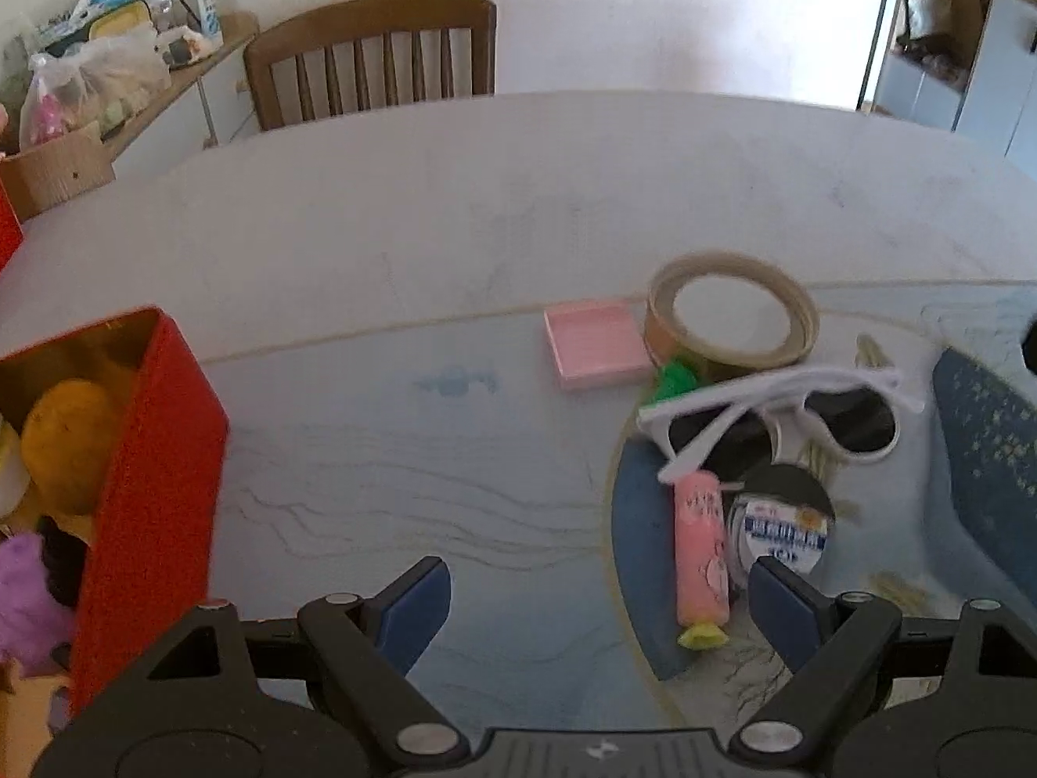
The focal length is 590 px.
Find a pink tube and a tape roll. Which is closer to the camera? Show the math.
Pink tube: pixel (703, 555), depth ≈ 18.0 cm
Tape roll: pixel (730, 320), depth ≈ 24.4 cm
Compare the depths: 18.0 < 24.4
Closer: pink tube
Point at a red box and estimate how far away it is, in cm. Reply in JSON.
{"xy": [149, 469], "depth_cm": 14.9}
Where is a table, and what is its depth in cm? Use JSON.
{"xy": [466, 218], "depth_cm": 32.0}
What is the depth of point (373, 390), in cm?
23.6
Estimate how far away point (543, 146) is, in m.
0.384
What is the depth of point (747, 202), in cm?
34.8
